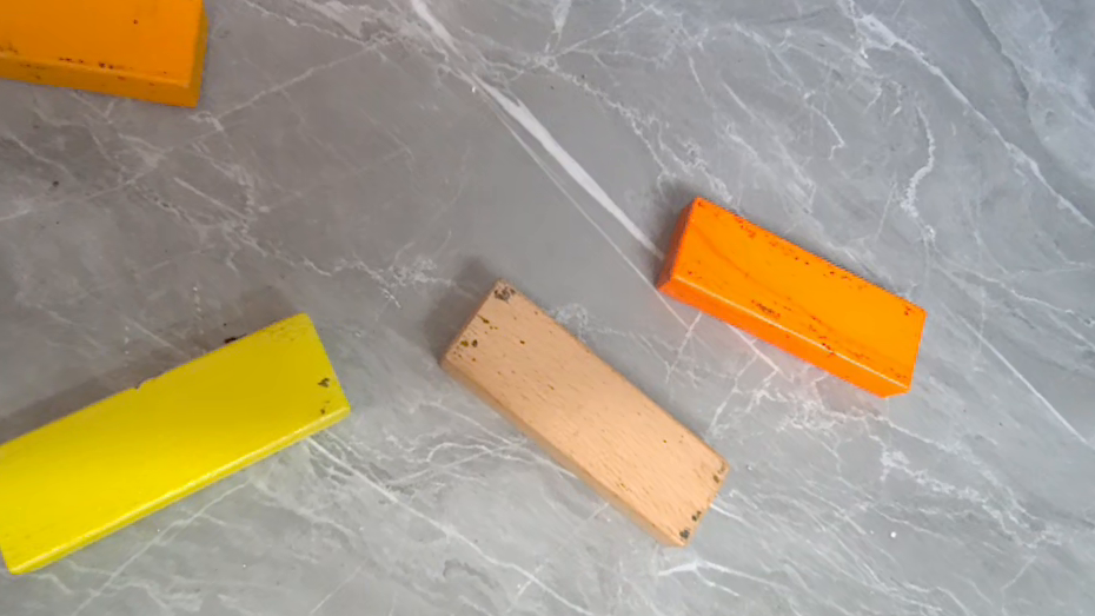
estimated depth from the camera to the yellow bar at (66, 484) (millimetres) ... 199
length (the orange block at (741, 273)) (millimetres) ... 89
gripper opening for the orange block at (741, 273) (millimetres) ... 32
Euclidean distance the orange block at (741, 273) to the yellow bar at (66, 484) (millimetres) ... 199
